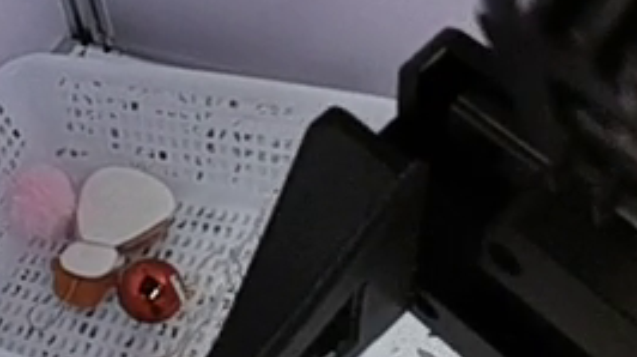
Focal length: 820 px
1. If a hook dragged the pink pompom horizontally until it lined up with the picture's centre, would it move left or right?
right
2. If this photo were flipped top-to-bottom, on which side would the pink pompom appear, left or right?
left
